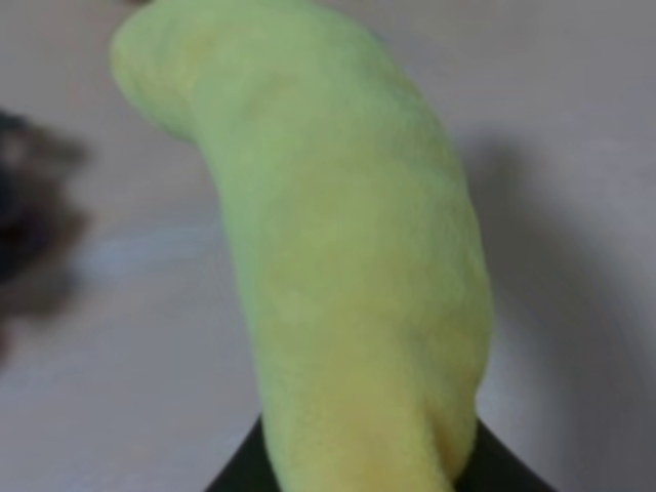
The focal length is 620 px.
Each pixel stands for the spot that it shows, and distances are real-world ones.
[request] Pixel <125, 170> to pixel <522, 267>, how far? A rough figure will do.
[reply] 16 cm
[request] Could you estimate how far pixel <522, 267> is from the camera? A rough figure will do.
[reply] 23 cm
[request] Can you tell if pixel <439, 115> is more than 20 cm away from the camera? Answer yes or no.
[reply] yes
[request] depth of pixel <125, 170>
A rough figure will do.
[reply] 25 cm
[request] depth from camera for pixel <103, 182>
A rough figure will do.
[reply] 25 cm
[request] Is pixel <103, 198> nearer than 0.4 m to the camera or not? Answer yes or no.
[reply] yes
